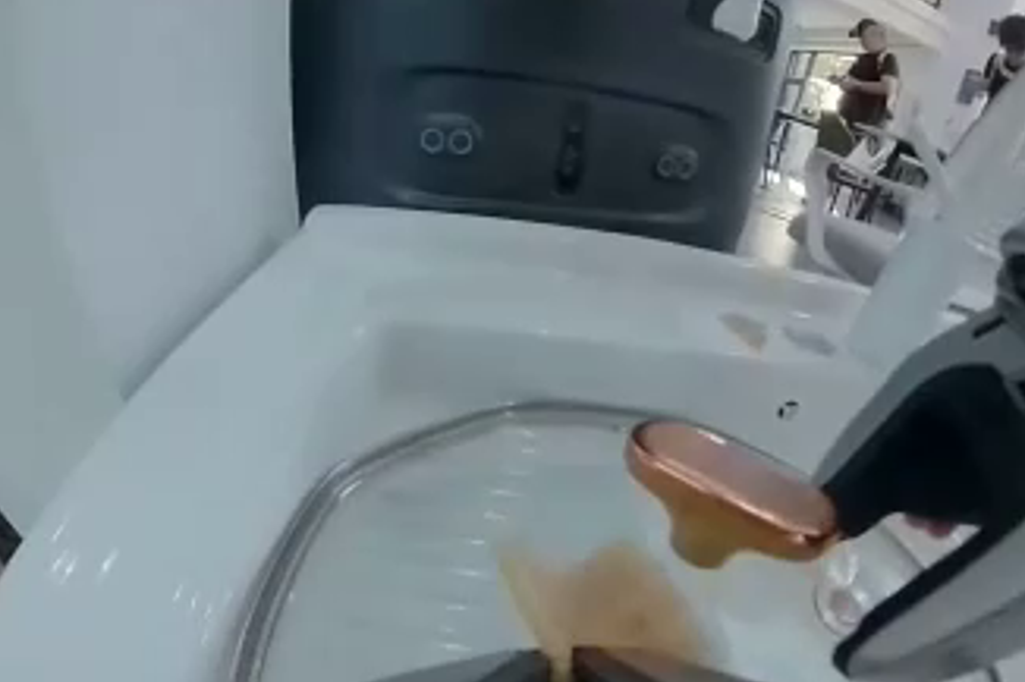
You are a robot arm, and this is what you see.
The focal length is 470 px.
Planning a pinch grasp: is the handle at pixel [731, 488] narrower than the 10 centimetres finger gap?
yes
Estimate how far from the lens the handle at pixel [731, 488] is. (in centimetres) Round it. Don't use digits.
fourteen centimetres
